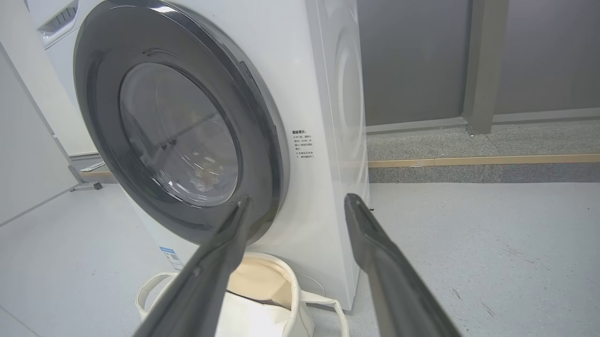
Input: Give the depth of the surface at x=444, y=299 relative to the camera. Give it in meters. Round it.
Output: 0.57m
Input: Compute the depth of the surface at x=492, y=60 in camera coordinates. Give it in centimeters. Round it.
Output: 92cm
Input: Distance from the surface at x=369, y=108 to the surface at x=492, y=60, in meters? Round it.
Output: 0.53m
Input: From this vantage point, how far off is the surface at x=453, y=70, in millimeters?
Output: 1043mm
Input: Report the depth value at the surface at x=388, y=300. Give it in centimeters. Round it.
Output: 7cm
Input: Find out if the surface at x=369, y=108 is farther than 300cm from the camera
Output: no
